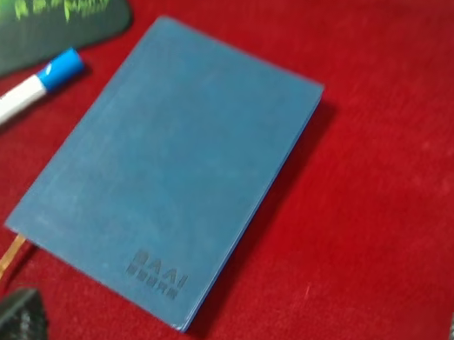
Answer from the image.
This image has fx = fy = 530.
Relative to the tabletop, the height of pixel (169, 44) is 1.7 centimeters.
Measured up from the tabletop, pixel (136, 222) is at 1.8 centimeters.
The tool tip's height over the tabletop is 25.8 centimeters.
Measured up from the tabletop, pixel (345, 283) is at 0.0 centimeters.
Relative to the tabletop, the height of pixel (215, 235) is 1.8 centimeters.
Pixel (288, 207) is 0.0 centimeters above the tabletop.
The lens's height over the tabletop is 38.1 centimeters.
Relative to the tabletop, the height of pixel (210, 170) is 1.9 centimeters.
